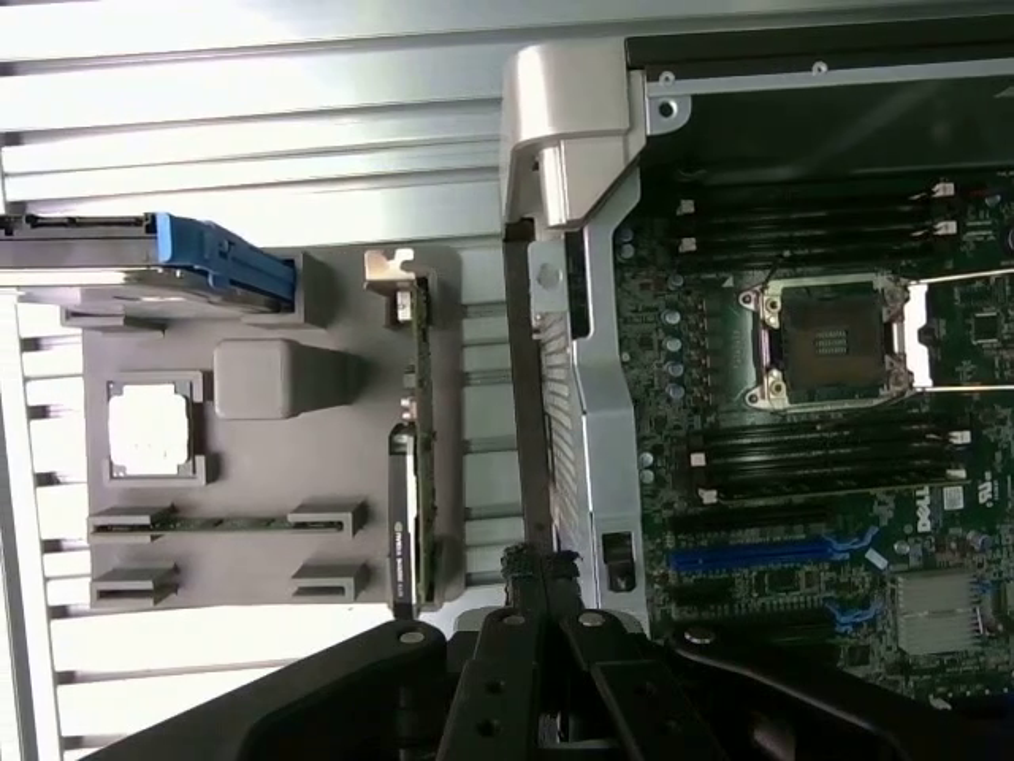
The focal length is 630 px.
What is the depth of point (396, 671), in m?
0.094
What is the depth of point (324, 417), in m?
0.363
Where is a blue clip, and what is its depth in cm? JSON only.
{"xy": [192, 244], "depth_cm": 21.0}
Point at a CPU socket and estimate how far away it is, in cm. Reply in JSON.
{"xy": [829, 333], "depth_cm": 35.0}
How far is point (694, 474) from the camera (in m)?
0.337
